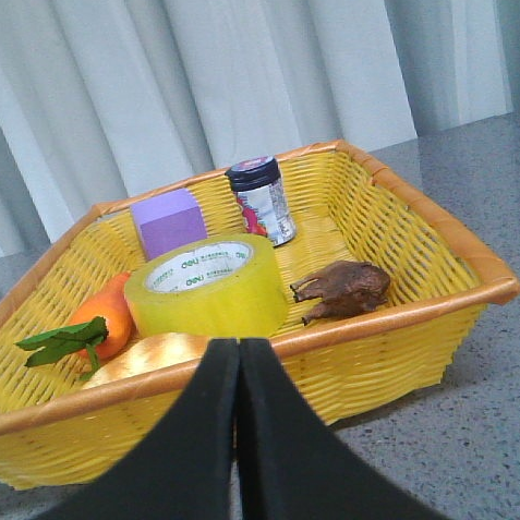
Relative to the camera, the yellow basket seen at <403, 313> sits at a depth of 21 centimeters.
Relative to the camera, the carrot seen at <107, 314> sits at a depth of 38 centimeters.
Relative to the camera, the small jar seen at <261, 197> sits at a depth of 48 centimeters.
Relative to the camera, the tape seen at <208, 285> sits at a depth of 34 centimeters.
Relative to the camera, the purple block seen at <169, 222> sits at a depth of 48 centimeters.
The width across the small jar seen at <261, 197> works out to 4 centimeters.
